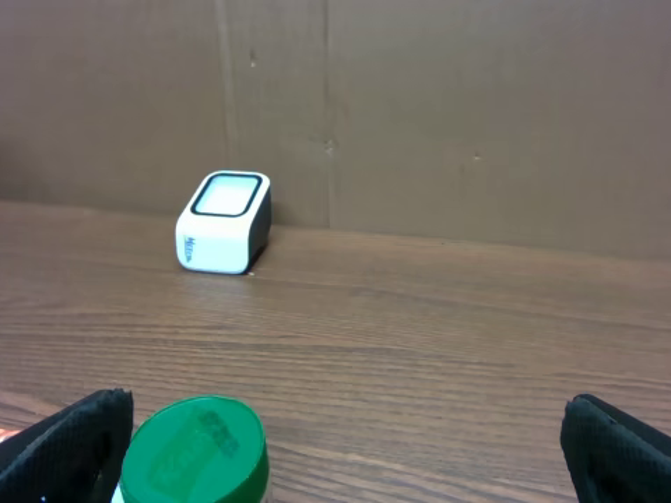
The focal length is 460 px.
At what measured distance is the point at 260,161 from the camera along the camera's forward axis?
64.4 centimetres

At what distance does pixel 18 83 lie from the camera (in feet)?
2.259

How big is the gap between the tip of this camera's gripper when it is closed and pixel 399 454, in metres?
0.237

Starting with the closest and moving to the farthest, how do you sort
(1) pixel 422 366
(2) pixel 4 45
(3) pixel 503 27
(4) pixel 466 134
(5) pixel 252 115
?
(1) pixel 422 366, (3) pixel 503 27, (4) pixel 466 134, (5) pixel 252 115, (2) pixel 4 45

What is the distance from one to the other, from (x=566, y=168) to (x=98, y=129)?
661 millimetres

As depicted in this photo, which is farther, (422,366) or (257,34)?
(257,34)

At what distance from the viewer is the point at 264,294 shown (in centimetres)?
49.5

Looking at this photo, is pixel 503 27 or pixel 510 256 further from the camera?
pixel 510 256

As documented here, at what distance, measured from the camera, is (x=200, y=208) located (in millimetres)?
539

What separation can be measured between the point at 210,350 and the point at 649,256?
549 millimetres

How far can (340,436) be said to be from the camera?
319 mm

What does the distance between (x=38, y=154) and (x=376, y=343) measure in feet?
2.136

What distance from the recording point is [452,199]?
600 millimetres

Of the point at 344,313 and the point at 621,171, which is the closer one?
the point at 344,313

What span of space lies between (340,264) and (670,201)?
0.410 m

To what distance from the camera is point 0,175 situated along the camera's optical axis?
2.534 ft

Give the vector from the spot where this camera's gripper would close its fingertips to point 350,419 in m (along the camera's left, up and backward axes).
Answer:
(-0.009, -0.089, -0.237)

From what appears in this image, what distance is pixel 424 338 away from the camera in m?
0.421

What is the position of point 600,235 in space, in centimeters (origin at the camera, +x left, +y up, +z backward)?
(-34.3, 2.1, -57.4)

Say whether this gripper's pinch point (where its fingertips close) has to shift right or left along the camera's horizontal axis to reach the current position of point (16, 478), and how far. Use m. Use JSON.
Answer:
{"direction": "left", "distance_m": 0.048}

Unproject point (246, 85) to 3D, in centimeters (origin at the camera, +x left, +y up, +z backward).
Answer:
(11.7, 21.9, -60.1)

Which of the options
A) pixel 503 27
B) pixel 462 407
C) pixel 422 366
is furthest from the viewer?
pixel 503 27

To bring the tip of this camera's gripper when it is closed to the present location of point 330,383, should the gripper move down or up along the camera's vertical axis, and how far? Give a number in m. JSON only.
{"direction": "down", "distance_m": 0.072}

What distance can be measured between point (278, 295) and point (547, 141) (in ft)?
1.213

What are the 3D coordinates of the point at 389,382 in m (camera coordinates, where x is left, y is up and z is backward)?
(-0.044, -0.106, -0.369)

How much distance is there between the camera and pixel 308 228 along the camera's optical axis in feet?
2.183

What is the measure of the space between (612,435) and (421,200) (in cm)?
54.9
